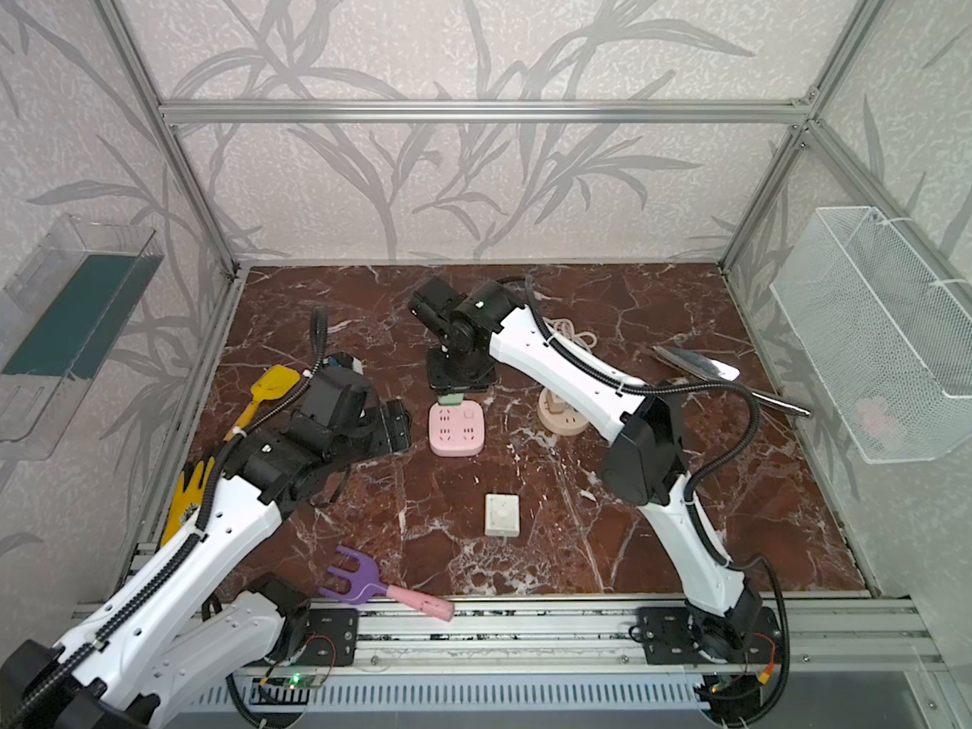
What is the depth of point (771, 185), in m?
1.08
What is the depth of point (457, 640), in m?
0.76
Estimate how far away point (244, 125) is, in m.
1.00
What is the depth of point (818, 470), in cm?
96.1
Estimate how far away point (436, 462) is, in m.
0.93
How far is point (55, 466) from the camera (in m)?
0.75
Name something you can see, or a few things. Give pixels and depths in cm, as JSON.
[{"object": "aluminium base rail", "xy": [825, 639], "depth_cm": 76.7}, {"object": "purple pink garden fork", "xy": [365, 587], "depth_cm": 78.0}, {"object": "white USB charger plug", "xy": [501, 513], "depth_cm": 84.4}, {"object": "aluminium frame", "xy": [822, 634], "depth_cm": 76.9}]
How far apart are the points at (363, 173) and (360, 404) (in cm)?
64.1
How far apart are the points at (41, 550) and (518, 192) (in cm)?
101.1
